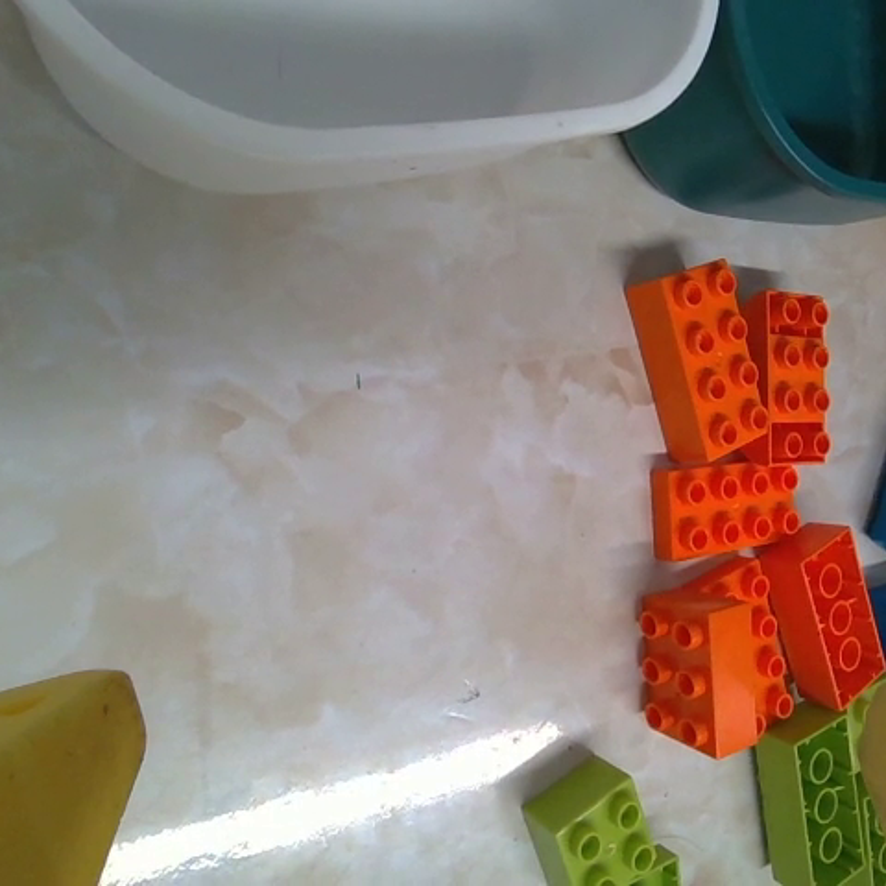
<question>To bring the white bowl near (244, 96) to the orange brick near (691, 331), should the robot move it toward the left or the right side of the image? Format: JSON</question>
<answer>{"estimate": "right"}</answer>
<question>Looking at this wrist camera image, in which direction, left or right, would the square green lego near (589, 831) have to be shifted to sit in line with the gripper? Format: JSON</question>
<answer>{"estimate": "left"}</answer>
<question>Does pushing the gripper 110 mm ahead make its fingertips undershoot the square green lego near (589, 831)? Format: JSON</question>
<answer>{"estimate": false}</answer>
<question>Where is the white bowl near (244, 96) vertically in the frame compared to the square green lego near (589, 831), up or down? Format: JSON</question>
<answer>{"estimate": "up"}</answer>
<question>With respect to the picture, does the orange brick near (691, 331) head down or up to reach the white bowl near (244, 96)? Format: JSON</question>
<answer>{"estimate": "up"}</answer>
